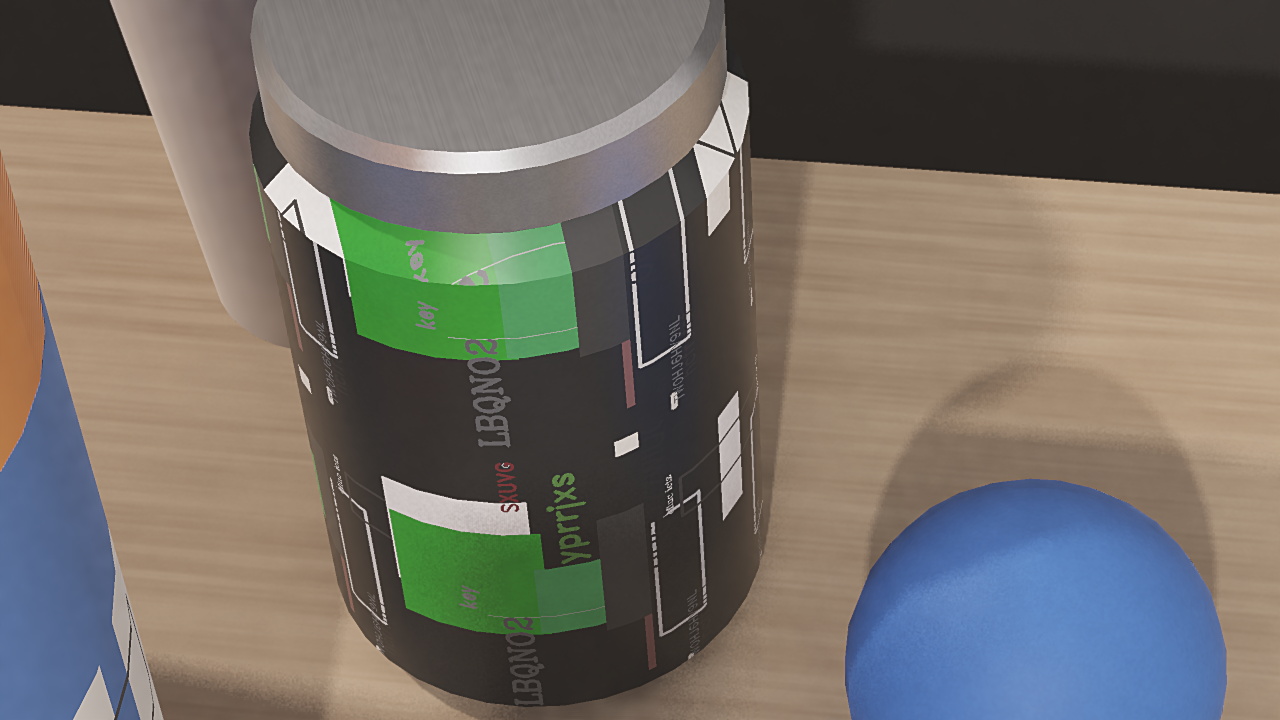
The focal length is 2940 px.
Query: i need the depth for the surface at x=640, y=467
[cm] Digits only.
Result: 43.4
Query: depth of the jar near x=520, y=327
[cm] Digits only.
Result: 40.5
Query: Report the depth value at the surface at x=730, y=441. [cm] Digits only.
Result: 45.0
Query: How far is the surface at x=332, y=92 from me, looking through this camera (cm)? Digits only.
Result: 39.8
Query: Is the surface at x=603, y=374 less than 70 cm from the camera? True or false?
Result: True.
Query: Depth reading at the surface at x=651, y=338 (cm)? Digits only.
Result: 41.7
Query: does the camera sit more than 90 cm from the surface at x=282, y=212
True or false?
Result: False.
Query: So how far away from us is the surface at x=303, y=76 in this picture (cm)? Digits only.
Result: 40.1
